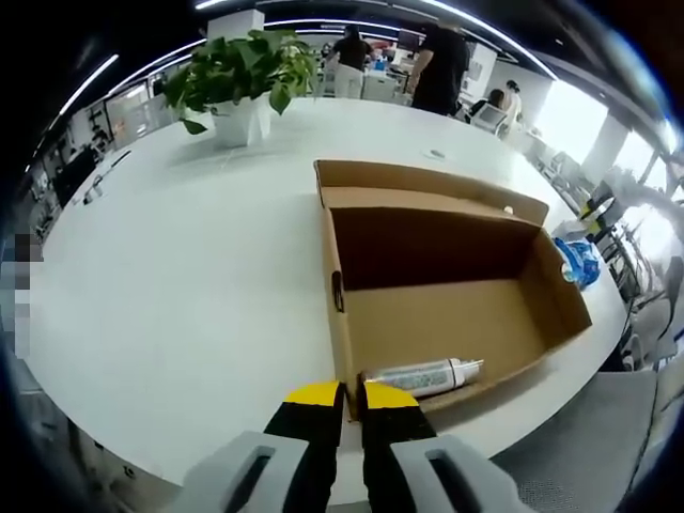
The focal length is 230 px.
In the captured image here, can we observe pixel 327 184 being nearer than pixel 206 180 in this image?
Yes

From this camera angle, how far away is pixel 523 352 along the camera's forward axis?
21.5cm

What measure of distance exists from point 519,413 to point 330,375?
0.229m

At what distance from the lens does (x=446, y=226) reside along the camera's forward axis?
0.204m

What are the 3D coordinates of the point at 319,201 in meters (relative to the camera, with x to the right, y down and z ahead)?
(-0.050, -0.115, 0.317)

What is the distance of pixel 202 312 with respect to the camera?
0.668 ft

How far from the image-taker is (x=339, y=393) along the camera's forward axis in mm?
94

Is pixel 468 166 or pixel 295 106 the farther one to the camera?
pixel 295 106

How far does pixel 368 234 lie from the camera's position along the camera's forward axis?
7.81 inches

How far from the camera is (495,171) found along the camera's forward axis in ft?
1.696

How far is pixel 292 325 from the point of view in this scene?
21.2 cm

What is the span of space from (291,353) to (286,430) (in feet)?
0.456

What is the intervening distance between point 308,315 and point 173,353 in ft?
0.521

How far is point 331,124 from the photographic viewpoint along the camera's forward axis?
52.4 cm

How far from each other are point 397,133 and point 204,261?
0.586 m

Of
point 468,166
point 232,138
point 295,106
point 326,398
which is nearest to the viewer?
point 326,398

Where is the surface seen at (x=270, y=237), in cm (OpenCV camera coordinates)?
(-10.4, -5.2, 26.9)
